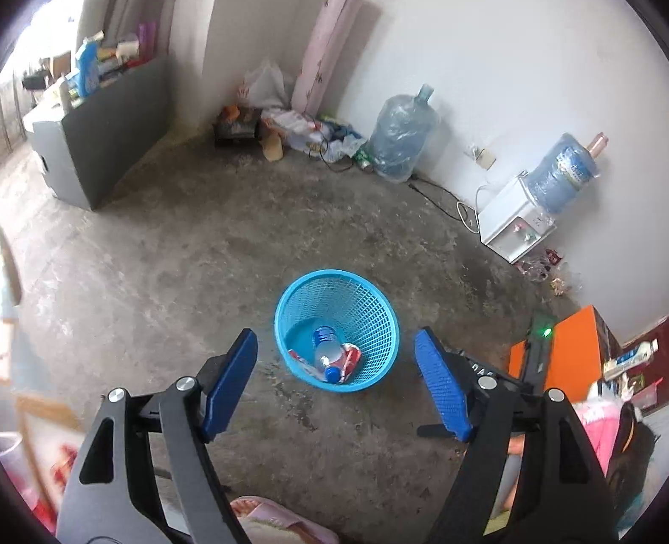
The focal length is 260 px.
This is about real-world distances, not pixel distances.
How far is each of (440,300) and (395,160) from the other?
25.92 inches

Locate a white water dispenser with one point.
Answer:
(517, 221)

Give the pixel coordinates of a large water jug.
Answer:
(402, 136)

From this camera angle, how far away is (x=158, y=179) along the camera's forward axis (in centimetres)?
76.4

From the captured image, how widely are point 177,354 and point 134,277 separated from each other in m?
0.266

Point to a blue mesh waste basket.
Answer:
(370, 306)

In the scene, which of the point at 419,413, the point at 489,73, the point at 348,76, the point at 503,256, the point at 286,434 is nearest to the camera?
the point at 286,434

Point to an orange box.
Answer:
(578, 348)

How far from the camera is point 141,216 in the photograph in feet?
2.213

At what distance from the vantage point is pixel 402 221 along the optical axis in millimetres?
1042

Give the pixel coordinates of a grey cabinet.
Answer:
(103, 127)

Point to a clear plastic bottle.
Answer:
(326,352)

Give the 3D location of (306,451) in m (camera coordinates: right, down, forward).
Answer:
(-0.068, 0.435, 0.523)

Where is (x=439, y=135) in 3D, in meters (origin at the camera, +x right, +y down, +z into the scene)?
(0.536, -0.697, 1.126)

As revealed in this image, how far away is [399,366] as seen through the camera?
0.711 m

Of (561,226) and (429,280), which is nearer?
(429,280)

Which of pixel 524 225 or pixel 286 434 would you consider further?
pixel 524 225

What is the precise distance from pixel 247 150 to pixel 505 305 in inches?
52.70

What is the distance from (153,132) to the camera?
31.17 inches

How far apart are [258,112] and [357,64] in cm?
55.7

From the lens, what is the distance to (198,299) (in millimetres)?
628

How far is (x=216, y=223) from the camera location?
76.0 cm

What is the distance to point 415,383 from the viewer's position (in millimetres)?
695
